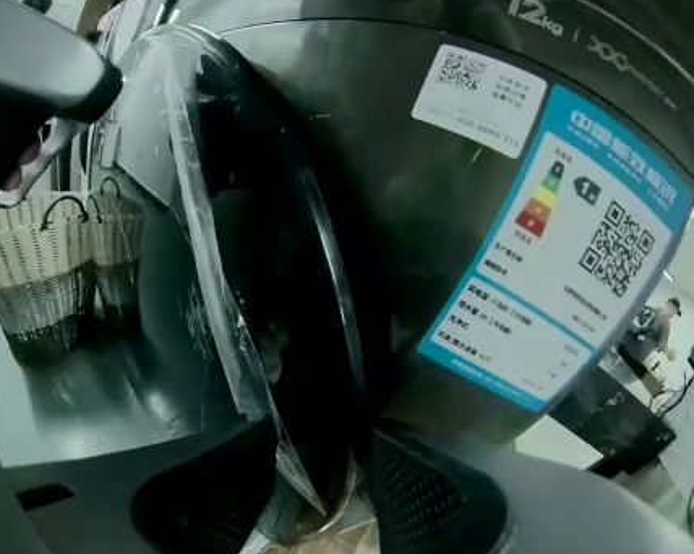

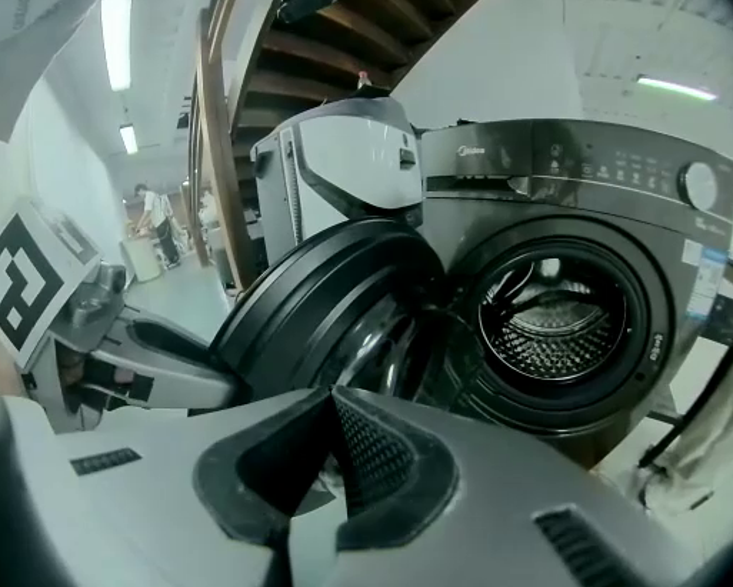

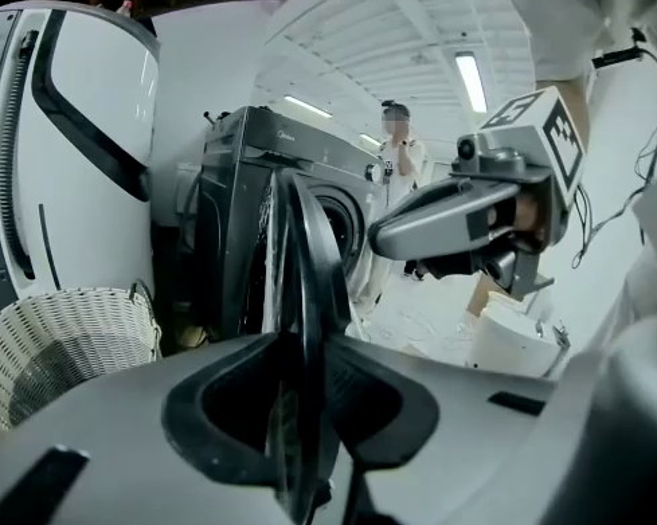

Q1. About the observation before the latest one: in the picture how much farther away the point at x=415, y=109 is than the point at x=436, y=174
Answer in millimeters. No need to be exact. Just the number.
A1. 996

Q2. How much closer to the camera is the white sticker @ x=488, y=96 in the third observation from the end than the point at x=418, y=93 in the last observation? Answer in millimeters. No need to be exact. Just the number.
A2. 2432

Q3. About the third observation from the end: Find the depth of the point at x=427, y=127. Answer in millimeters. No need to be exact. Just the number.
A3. 78

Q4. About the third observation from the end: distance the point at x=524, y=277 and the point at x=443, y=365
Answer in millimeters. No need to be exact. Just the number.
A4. 45

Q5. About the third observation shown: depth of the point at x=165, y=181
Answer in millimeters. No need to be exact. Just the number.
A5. 1183

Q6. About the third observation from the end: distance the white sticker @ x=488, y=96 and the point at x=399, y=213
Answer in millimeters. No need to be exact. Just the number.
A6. 51

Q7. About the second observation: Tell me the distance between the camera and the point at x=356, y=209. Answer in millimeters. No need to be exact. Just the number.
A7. 657

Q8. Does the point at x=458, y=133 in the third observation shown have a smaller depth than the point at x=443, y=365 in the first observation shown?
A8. no

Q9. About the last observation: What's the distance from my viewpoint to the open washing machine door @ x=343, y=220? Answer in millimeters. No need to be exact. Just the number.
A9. 706

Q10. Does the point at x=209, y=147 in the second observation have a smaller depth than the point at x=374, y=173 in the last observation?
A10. no

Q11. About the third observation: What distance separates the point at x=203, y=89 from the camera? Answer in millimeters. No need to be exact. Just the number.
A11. 1073

